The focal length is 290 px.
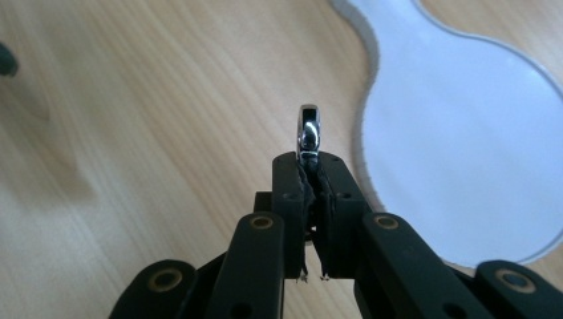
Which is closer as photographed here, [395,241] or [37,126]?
[395,241]

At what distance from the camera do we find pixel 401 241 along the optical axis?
0.065m

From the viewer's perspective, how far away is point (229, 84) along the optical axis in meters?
0.209

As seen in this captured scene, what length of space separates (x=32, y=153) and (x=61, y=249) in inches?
2.62

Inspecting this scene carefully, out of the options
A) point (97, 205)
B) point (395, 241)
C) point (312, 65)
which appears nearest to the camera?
point (395, 241)

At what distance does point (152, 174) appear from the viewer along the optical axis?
19.3cm

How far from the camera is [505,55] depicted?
8.71 inches

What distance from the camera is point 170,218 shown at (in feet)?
0.621

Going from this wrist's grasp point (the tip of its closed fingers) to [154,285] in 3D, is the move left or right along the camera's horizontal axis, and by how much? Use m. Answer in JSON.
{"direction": "left", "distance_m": 0.033}

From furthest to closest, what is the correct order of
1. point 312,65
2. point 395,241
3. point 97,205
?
point 312,65 > point 97,205 > point 395,241

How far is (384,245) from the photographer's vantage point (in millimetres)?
63

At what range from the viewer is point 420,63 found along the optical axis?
21.2 cm

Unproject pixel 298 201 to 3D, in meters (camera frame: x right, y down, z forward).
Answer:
(0.005, 0.011, 0.077)

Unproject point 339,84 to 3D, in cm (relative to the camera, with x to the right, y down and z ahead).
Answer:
(4.3, -5.6, 21.6)

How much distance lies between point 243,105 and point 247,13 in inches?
2.92

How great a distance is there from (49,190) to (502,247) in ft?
0.986

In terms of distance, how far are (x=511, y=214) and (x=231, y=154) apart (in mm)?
197

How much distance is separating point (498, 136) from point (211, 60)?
0.216 meters

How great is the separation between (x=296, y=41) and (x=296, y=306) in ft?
0.614

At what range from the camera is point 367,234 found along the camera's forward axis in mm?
69

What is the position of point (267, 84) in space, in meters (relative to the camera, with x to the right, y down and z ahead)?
(-0.010, -0.055, 0.211)

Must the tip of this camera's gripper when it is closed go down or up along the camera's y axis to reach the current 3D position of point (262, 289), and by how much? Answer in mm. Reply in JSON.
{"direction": "down", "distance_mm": 17}

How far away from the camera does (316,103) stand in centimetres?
21.2

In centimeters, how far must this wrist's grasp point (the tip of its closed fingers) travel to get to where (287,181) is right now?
2.7

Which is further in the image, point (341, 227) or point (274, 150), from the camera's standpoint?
point (274, 150)

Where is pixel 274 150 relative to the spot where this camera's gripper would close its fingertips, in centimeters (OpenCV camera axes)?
(-1.4, -1.2, 9.1)

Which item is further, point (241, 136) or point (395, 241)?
point (241, 136)
